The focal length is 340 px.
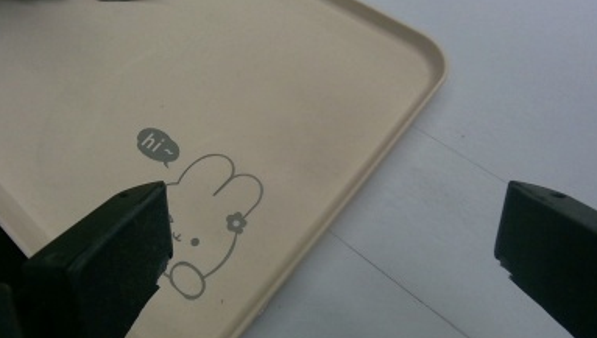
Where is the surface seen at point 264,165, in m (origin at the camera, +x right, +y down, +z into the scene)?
(-0.021, -0.002, 0.207)

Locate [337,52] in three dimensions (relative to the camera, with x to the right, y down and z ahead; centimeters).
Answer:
(2.9, -8.6, 25.1)

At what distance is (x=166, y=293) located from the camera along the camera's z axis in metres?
0.17

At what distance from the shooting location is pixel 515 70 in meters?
0.25

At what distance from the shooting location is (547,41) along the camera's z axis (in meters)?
0.26

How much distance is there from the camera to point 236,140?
0.705ft

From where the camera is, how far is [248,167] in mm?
207

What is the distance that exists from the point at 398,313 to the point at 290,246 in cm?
6.5

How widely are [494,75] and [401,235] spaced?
5.77 inches

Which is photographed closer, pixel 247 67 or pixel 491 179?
pixel 491 179

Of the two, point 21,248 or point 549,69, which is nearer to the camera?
point 21,248

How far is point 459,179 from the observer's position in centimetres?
20.7

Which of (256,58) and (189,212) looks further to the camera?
(256,58)

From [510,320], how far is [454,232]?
50 millimetres

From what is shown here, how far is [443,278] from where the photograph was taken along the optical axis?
7.09 inches

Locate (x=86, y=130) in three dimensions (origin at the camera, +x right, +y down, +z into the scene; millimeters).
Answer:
(-136, -25, 217)

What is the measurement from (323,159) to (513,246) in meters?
0.13

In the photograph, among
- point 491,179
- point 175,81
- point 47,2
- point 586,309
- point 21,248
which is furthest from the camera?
point 47,2

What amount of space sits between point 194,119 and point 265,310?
0.13 m

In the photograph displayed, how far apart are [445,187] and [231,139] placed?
0.14m

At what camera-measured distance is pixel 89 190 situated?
197 mm

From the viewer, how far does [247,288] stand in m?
0.17

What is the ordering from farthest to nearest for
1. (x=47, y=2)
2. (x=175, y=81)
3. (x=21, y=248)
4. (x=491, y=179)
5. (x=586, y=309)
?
(x=47, y=2), (x=175, y=81), (x=491, y=179), (x=21, y=248), (x=586, y=309)
